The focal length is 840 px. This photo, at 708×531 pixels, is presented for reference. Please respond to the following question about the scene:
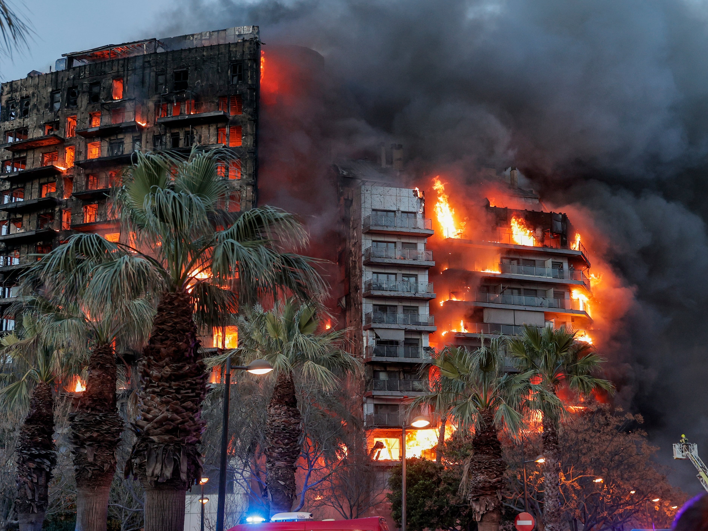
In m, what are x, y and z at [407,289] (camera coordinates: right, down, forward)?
(4.85, 2.17, 76.48)

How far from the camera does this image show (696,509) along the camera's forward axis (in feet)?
11.7

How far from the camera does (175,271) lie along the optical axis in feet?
58.7

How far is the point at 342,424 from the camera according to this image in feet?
183

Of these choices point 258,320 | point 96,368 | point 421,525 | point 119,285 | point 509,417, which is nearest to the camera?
point 119,285

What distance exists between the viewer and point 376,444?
65.3 m

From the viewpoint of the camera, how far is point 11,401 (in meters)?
29.7

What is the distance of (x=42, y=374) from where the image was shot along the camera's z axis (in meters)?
28.3

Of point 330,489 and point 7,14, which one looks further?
point 330,489

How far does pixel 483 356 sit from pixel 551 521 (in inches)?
369

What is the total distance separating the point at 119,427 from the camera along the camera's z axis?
25250 millimetres

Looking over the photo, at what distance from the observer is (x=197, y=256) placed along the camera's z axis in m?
18.0

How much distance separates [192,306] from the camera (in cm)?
1878

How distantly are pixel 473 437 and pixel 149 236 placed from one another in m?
19.2

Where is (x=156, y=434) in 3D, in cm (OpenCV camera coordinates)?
(-402, 345, 1720)

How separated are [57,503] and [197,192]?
119ft

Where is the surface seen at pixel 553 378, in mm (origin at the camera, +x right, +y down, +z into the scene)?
(8708, 4952, 36571)

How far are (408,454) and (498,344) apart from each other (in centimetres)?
4249

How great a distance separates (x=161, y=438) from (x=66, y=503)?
35216 millimetres

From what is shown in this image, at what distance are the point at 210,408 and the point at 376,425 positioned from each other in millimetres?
24857

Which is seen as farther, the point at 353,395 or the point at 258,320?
the point at 353,395

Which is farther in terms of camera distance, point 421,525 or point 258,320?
point 421,525

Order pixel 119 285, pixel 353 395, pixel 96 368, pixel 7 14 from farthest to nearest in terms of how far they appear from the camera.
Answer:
1. pixel 353 395
2. pixel 96 368
3. pixel 119 285
4. pixel 7 14
